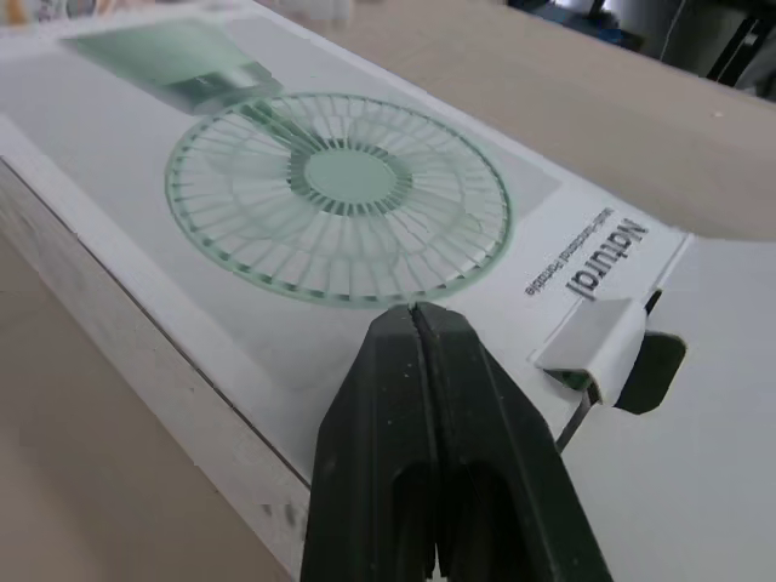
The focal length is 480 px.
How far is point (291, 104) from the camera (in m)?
0.18
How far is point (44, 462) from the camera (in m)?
0.16
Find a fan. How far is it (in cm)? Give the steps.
Location: (335, 199)
Opposite edges: (174, 150), (503, 248)
Apparent size = sqrt((503 - 174)^2 + (248 - 150)^2) = 343 px
True size: about 10.5 cm
Depth = focal length * true size / apparent size = 480 * 10.5 / 343 = 14.7 cm
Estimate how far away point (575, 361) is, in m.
0.11
